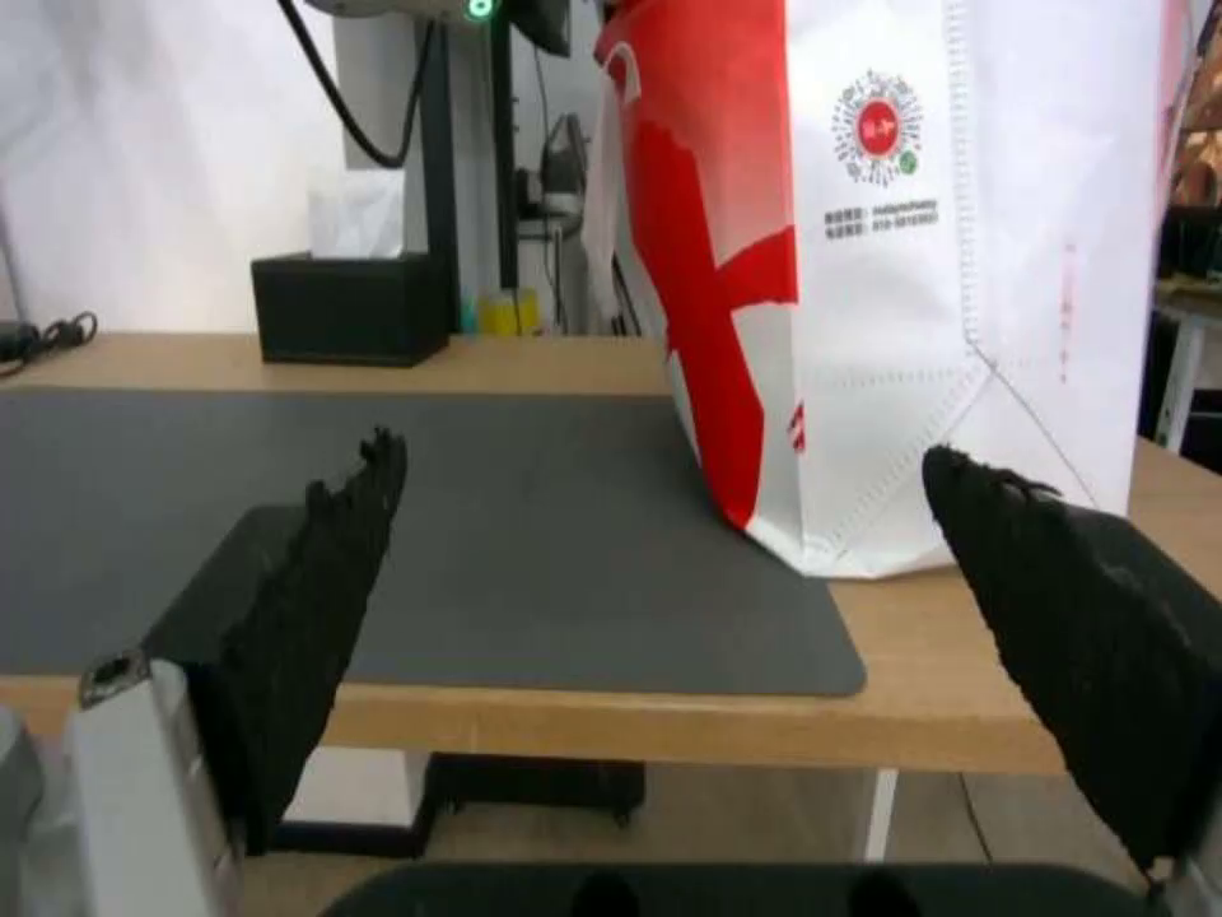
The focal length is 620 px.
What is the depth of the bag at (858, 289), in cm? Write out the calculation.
Real span ~ 27.3 cm
Edges: (651, 289), (1151, 289)
Span in pixels = 1151 - 651 = 500 px
Distance from the camera = focal length * real span / span in pixels = 620 * 27.3 / 500 = 33.9 cm
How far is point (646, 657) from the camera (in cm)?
29.9
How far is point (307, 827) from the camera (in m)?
1.225
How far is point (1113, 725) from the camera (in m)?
0.082
